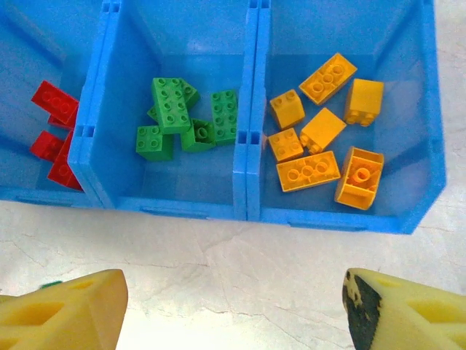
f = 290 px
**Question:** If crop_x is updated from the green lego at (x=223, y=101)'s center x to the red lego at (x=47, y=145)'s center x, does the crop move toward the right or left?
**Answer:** left

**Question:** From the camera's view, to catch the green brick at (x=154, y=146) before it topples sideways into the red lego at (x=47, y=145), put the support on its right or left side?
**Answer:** left

